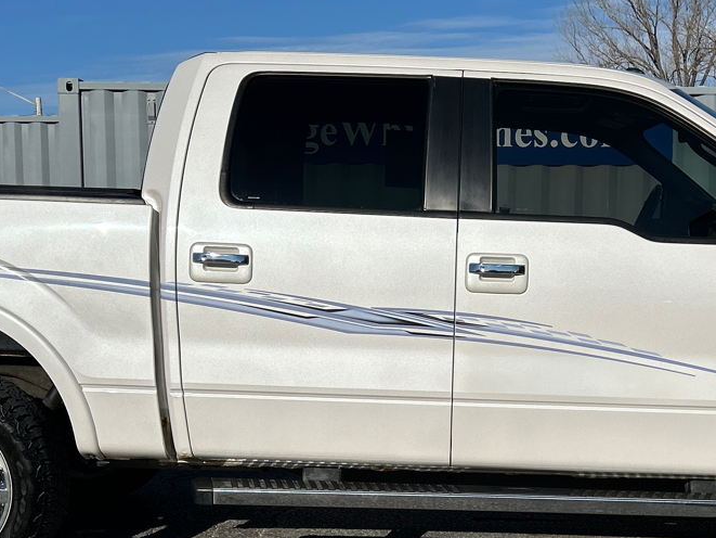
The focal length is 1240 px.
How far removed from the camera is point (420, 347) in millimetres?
4750

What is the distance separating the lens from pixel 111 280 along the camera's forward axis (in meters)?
4.86

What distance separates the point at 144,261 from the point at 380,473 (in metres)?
1.24

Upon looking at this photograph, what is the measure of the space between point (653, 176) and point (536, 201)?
1.71 ft

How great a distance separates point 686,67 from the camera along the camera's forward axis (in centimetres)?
4661

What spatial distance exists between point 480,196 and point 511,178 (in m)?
0.14

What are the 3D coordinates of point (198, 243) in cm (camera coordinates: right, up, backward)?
(-61, 9, -486)

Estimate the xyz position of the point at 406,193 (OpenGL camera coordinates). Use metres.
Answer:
(0.19, 0.29, -4.90)

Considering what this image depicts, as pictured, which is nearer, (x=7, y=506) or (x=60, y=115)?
(x=7, y=506)

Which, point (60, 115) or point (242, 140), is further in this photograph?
point (60, 115)

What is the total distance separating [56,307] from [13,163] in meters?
9.77

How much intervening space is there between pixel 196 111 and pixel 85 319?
0.94 meters

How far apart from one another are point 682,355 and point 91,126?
9832mm

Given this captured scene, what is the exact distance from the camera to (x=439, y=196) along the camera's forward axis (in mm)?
4857

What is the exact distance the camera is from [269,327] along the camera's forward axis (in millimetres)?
4814

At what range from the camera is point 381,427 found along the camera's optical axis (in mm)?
4802

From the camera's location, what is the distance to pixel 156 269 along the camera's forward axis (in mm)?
4875

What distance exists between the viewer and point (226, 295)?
483cm

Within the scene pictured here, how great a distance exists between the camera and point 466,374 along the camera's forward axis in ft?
15.5

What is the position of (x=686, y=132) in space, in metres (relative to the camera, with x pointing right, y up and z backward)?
(1.31, 0.54, -4.93)

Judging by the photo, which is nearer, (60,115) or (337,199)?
(337,199)
